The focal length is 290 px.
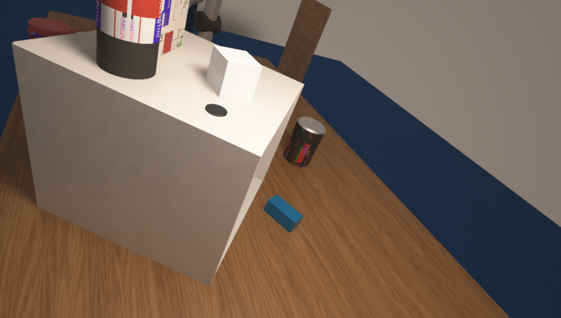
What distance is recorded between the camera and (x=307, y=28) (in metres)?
2.697

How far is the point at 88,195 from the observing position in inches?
14.53

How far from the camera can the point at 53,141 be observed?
13.19 inches

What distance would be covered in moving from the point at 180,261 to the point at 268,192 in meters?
0.254

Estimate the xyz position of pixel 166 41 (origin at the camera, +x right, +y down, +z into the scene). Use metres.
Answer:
(-0.153, -0.157, 0.384)

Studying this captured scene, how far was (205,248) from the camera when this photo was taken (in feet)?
1.203

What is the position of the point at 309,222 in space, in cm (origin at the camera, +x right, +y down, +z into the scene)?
(6.0, 12.8, 58.2)

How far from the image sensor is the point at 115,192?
1.161 feet

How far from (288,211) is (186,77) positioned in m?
0.302

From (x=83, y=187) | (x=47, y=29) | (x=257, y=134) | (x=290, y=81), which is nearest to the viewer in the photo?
(x=257, y=134)

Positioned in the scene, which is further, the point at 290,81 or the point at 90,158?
the point at 290,81

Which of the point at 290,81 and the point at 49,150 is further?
the point at 290,81

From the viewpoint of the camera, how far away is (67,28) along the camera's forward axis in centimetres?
60.2

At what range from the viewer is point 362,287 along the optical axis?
1.634ft

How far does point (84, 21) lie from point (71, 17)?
3.9 centimetres

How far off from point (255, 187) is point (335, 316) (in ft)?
0.902

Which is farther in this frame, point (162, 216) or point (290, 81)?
point (290, 81)

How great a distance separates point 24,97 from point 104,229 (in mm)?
188

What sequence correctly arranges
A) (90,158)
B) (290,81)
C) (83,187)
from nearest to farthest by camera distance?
(90,158), (83,187), (290,81)

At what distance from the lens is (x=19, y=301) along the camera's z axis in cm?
31.6

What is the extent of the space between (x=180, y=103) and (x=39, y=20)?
0.526 metres

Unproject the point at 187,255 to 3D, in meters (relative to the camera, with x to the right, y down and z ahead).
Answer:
(-0.124, 0.128, 0.382)

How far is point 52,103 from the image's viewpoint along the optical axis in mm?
307
